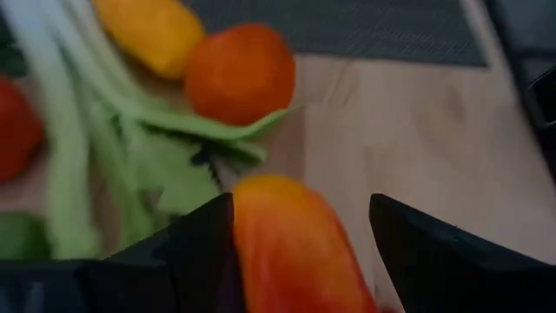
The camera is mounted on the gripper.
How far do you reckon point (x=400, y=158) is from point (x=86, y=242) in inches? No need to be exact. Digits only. 9
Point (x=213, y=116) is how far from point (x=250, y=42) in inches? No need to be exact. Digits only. 2
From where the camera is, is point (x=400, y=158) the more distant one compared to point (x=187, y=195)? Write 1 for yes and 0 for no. 1
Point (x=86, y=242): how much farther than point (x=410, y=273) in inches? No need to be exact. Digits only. 4
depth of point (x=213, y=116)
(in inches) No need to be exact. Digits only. 7
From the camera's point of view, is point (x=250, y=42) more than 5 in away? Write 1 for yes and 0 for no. 1
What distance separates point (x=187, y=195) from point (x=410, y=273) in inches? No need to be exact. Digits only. 6
